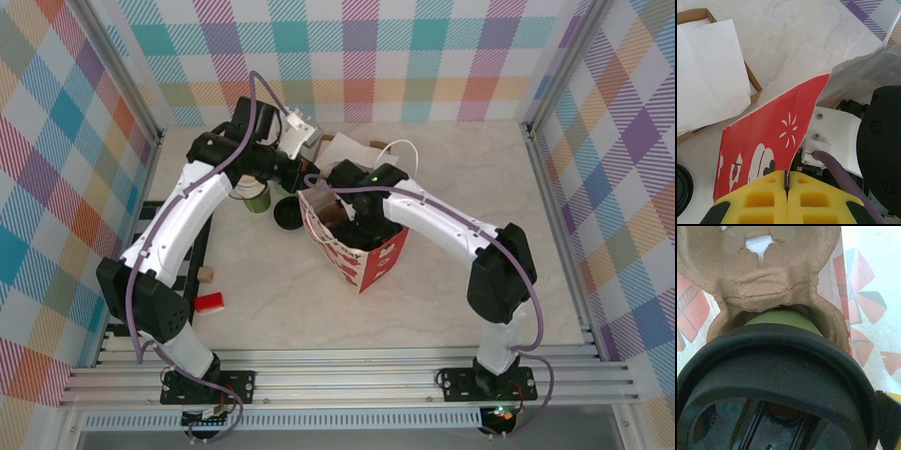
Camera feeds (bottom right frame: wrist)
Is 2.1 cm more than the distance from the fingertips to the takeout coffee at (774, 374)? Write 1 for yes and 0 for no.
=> 0
